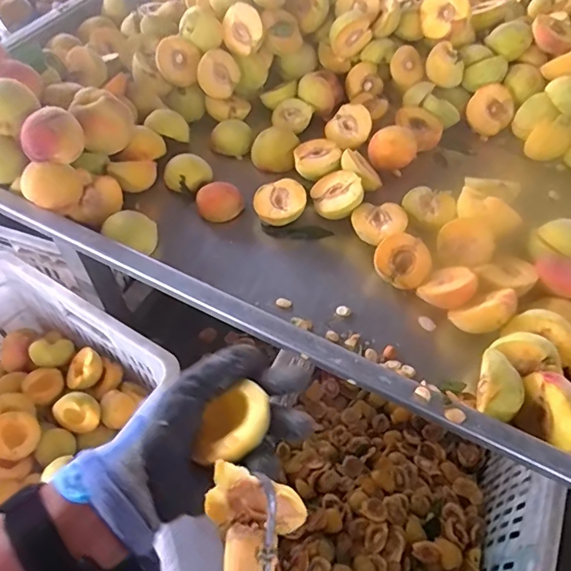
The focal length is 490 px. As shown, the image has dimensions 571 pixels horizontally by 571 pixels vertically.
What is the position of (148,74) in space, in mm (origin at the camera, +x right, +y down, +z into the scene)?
(-179, -276, 645)

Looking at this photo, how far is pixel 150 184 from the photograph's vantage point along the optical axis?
590mm

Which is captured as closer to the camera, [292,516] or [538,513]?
[292,516]

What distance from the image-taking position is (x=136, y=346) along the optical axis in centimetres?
64.1

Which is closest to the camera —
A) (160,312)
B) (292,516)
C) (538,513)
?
(292,516)

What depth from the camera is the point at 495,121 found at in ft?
2.22

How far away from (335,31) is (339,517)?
64.6 cm

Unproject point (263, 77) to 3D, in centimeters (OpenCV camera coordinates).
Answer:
(-3.1, -29.3, 69.4)

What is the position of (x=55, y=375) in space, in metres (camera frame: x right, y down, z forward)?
(-0.327, 0.128, 0.703)

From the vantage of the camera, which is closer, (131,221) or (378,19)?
(131,221)

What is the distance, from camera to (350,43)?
68.6cm

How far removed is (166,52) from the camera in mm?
636

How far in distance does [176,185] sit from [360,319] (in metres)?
0.28

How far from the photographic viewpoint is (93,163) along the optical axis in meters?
0.56

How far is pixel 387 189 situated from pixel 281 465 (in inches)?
16.27

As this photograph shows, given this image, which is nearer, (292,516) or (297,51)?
(292,516)

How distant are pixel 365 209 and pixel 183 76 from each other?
1.030ft

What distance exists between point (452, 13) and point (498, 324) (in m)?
0.45

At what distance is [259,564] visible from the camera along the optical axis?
8.71 inches

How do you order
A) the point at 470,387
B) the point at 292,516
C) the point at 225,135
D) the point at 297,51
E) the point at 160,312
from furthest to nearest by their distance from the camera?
the point at 160,312 > the point at 297,51 > the point at 225,135 > the point at 470,387 > the point at 292,516

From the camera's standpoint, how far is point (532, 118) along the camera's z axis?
2.133ft

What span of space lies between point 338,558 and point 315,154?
50.0 cm

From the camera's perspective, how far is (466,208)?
0.56 meters
